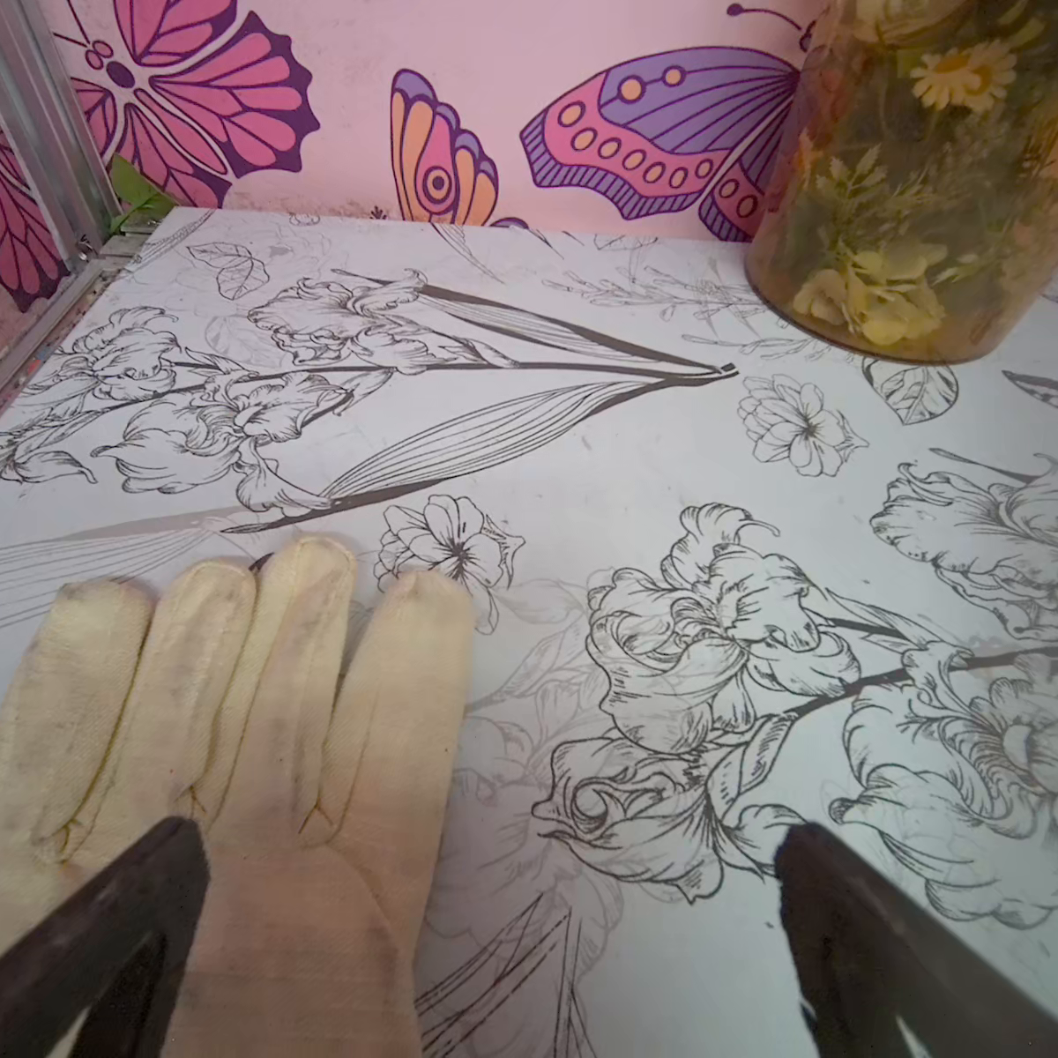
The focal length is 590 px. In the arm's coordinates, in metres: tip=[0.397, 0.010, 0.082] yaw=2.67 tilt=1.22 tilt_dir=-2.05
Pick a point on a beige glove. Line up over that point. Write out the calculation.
Beige glove: at (201, 725)
Where the gripper would land: (483, 944)
Error right in the image ~ -0.081 m
Error up in the image ~ 0.047 m
Image right, in the arm's axes = (cos(yaw), sin(yaw)) = (cos(2.67), sin(2.67)) = (-0.891, 0.454)
Image up, in the arm's axes = (-sin(yaw), cos(yaw)) = (-0.454, -0.891)
Move = error right * image right + error up * image up = -0.081 * (-0.891, 0.454) + 0.047 * (-0.454, -0.891) = (0.051, -0.079) m
Goal = tip + move = (0.397, 0.010) + (0.051, -0.079) = (0.448, -0.069) m
Length of the move = sqrt(0.051**2 + (-0.079)**2) = 0.094 m
Lined up already (within 0.02 m)? 0.094 >= 0.02, so no
